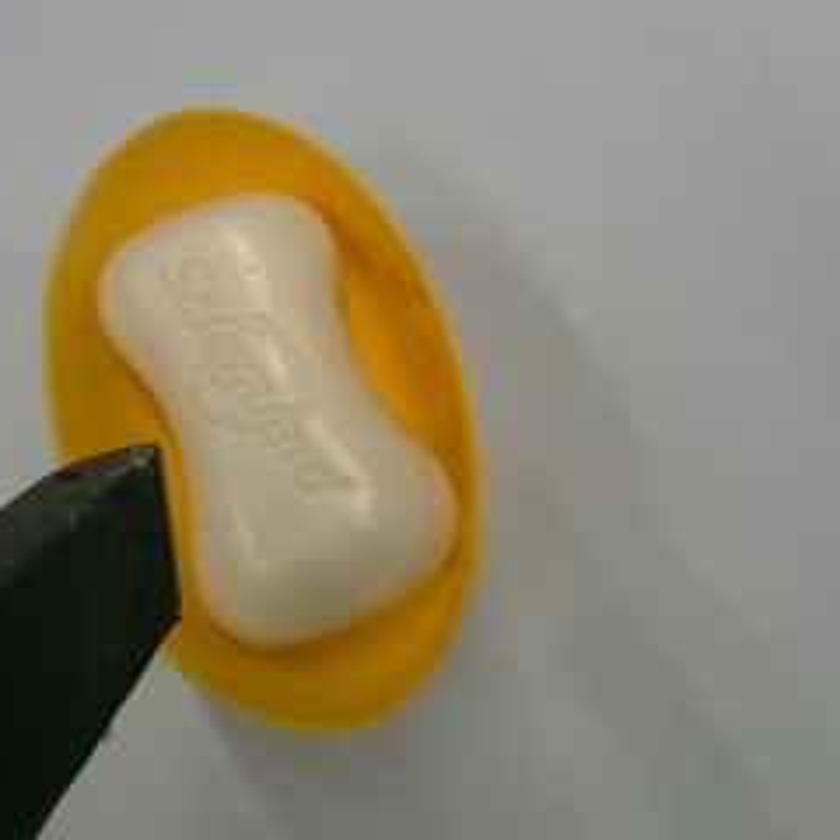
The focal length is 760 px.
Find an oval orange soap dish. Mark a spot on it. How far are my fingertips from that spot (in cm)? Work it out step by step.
Where the fingertips would meet: at (534, 463), depth ≈ 11.2 cm
Oval orange soap dish: at (428, 369), depth ≈ 15.6 cm
Forward = object depth − fingertip depth = 15.6 − 11.2 = 4.4 cm
Right of the fingertips ≈ -1.8 cm
Down from the fingertips ≈ -1.7 cm
Total distance = √(forward² + right² + down²) = √(4.4² + (-1.8)² + (-1.7)²) = 5.0 cm
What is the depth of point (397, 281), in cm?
16.1
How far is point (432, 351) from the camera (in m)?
0.154
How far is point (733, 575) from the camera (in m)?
0.192
